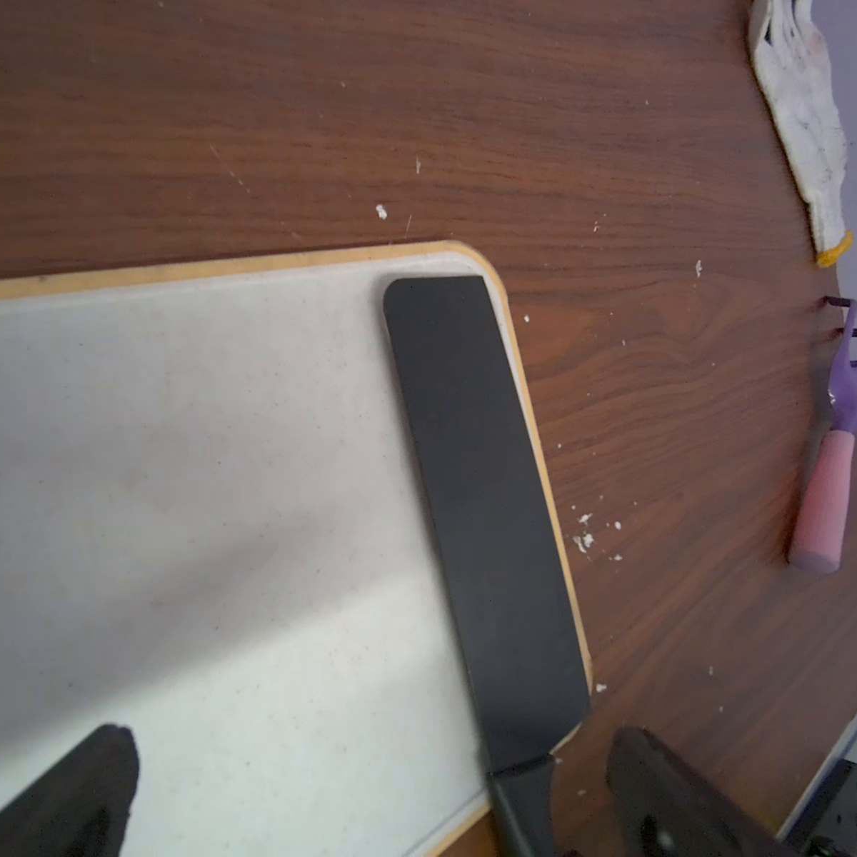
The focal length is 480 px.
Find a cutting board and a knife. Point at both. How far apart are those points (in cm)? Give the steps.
Cutting board: pixel (53, 507), depth ≈ 12.2 cm
Knife: pixel (467, 408), depth ≈ 18.9 cm
Gap across the image ≈ 12.2 cm
Depth gap = 18.9 − 12.2 = 6.7 cm
Total distance = √(gap across the image² + depth gap²) = √(12.2² + 6.7²) = 13.9 cm
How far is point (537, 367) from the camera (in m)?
0.215
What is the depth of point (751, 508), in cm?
30.5
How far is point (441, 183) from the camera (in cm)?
19.4
